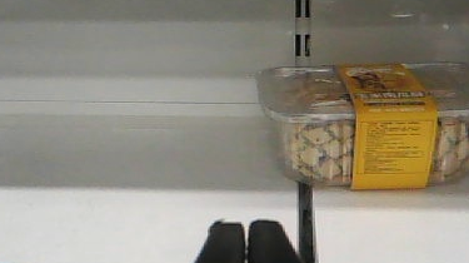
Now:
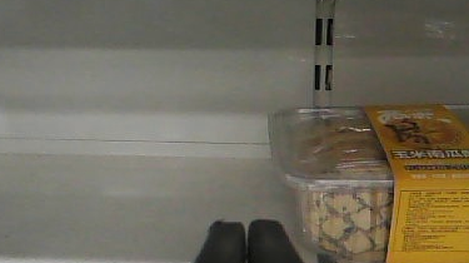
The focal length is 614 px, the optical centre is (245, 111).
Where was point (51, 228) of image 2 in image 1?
[76, 169]
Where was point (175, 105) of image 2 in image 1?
[177, 71]
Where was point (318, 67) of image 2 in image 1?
[298, 36]
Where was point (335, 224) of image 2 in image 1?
[311, 153]
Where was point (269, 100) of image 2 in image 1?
[257, 66]
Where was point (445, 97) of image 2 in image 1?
[406, 60]
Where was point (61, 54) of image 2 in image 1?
[78, 27]
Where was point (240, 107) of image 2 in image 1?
[232, 71]
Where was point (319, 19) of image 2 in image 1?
out of view
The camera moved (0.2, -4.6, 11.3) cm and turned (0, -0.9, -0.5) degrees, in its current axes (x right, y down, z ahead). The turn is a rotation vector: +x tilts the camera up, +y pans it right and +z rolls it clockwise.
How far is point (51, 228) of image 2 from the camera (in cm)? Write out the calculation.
Match in image 1: (76, 169)
Lens distortion: small
Without the rotation = (76, 169) rotated by (0, 0.9, 0.5) degrees = (86, 167)
Shift in y = 167 - 228 = -61 px
Pixels from centre = 167 - 111 = 56 px
Depth = (focal length * move down - pixels from centre * move ahead) / shift = (614 * (-4.6) - 56 * 11.3) / (-61) = (-2824.4 - 632.8) / (-61) = -3457.2 / (-61) = 56.7 cm
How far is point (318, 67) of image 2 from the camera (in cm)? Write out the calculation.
Match in image 1: (298, 36)
Lens distortion: small
Without the rotation = (298, 36) rotated by (0, 0.9, 0.5) degrees = (308, 36)
Shift in y = 36 - 67 = -31 px
Pixels from centre = 36 - 111 = -75 px
Depth = (focal length * move down - pixels from centre * move ahead) / shift = (614 * (-4.6) - (-75) * 11.3) / (-31) = (-2824.4 - (-847.5)) / (-31) = -1976.9 / (-31) = 63.8 cm
